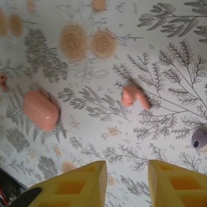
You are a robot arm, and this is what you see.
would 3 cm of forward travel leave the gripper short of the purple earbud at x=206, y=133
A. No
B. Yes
B. Yes
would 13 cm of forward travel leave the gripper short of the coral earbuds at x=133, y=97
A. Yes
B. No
B. No
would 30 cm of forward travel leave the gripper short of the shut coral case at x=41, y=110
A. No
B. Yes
A. No
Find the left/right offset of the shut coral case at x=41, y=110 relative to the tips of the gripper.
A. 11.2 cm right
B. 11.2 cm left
B. 11.2 cm left
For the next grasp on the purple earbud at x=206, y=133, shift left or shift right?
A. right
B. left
A. right
